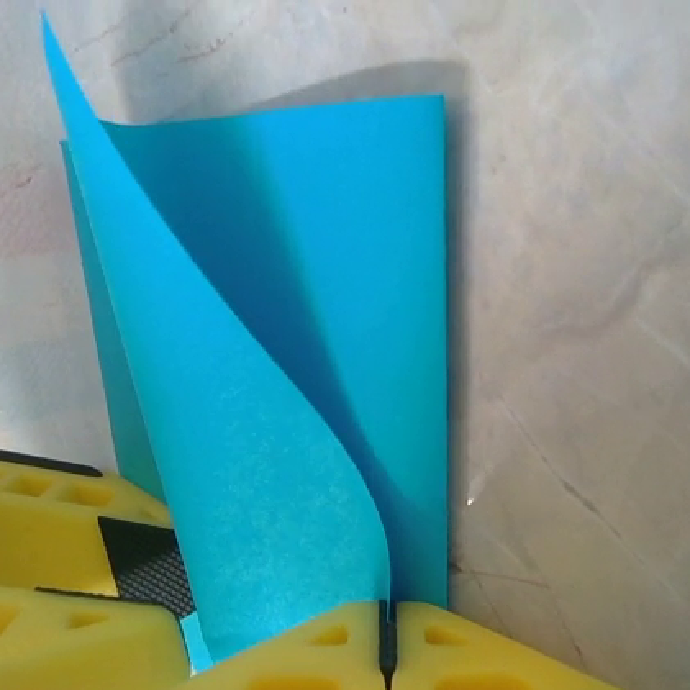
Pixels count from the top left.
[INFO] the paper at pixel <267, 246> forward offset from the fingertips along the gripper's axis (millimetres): 19
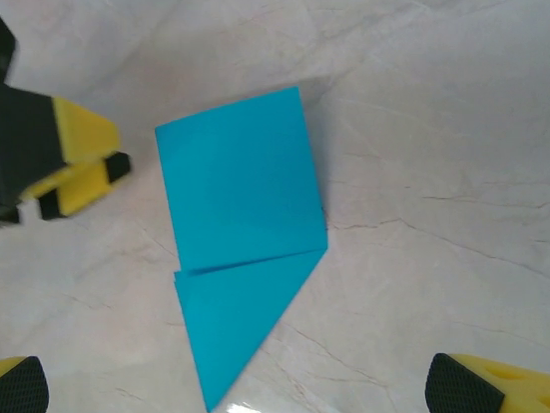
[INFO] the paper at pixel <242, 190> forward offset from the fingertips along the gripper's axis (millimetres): 160
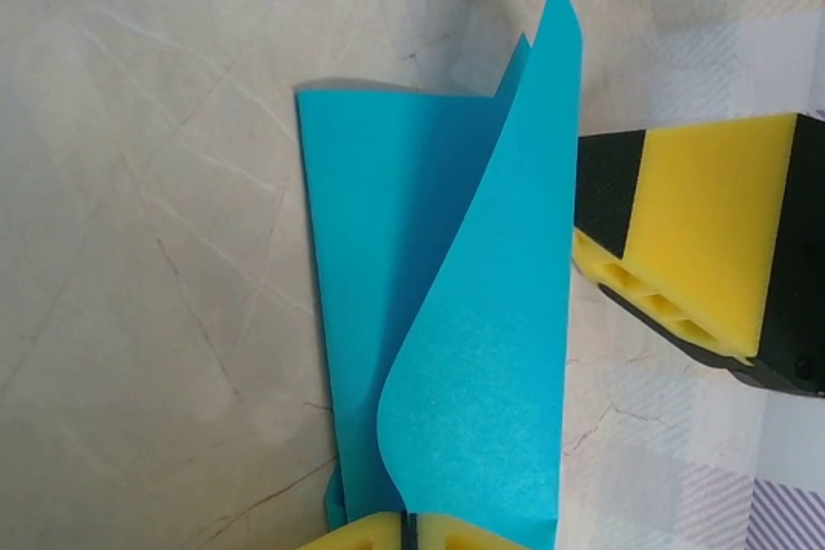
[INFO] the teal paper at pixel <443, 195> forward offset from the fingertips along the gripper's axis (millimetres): 25
